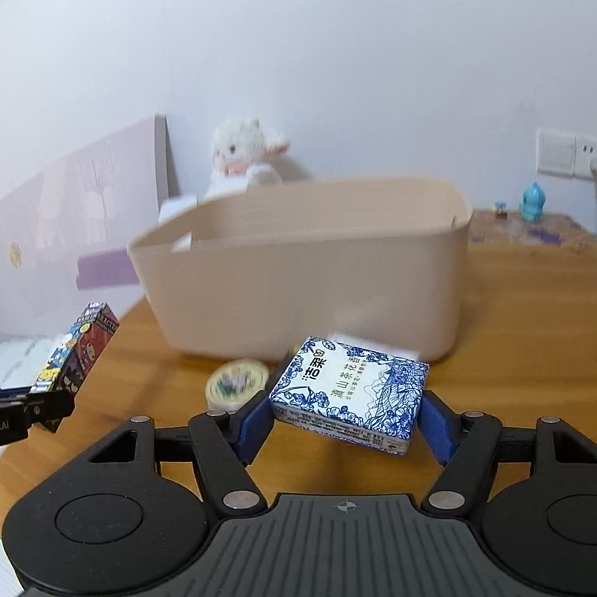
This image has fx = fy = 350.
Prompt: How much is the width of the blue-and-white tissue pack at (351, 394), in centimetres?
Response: 5.6

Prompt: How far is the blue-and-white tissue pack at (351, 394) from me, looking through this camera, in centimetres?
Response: 13.1

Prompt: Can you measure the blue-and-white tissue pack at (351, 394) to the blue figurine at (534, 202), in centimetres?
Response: 59.9

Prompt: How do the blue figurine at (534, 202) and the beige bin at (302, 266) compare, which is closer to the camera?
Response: beige bin

